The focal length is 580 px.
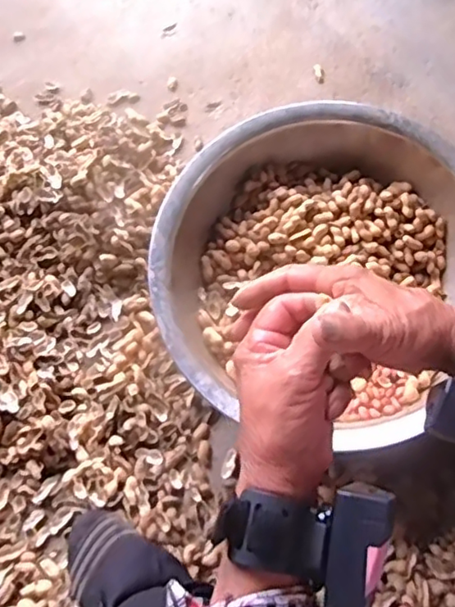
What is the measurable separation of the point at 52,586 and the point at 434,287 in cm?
60.0

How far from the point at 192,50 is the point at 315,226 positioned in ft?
1.43

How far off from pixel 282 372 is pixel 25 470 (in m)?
0.57

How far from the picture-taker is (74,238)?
2.818 ft

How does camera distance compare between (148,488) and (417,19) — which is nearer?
(148,488)

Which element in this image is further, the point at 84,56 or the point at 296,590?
the point at 84,56

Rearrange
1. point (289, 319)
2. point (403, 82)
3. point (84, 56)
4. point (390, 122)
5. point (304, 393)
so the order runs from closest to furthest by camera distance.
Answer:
point (304, 393)
point (289, 319)
point (390, 122)
point (403, 82)
point (84, 56)

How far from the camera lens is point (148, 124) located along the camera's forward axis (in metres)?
0.95

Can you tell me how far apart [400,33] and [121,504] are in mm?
861

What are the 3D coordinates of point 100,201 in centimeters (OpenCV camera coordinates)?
(-18.5, -15.5, 86.9)

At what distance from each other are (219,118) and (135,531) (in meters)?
0.61

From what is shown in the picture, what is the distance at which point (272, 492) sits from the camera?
34.0cm

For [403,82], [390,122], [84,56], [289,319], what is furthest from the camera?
[84,56]

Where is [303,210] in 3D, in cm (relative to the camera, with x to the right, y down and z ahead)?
(10.8, -13.3, 79.8)

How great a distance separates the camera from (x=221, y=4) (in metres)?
1.00

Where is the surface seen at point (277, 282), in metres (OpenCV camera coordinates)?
(0.034, -0.016, 0.384)

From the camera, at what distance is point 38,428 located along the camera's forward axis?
0.82 m

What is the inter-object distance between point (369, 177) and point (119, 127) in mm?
416

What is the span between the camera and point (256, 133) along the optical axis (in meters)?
0.77

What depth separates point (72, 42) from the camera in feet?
3.35

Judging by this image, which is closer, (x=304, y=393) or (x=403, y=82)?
(x=304, y=393)

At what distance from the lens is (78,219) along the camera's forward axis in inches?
33.80

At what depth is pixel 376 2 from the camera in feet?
3.25
